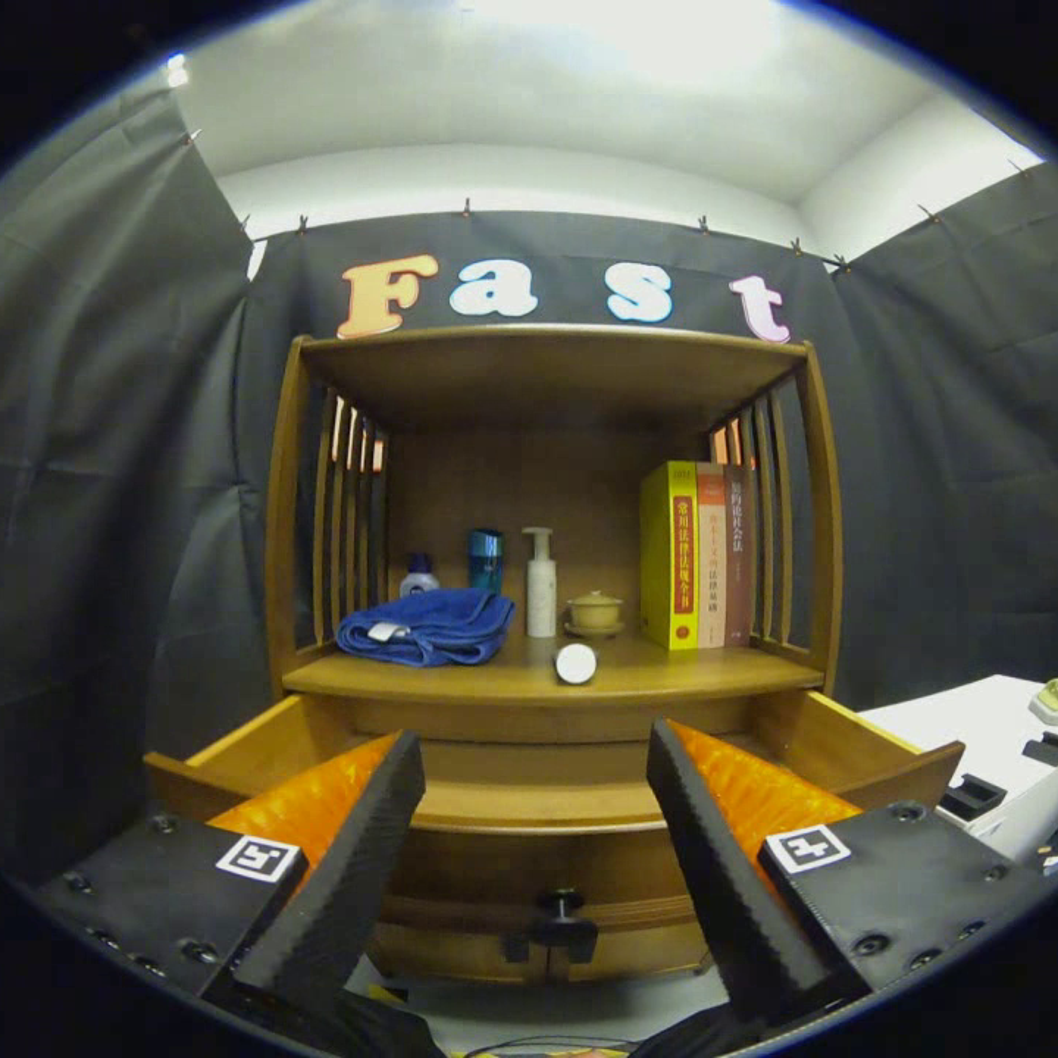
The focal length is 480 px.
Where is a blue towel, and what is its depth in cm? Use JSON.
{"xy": [453, 622], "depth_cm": 52.3}
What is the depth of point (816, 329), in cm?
126.7
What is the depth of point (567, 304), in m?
1.244
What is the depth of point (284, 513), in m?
0.429
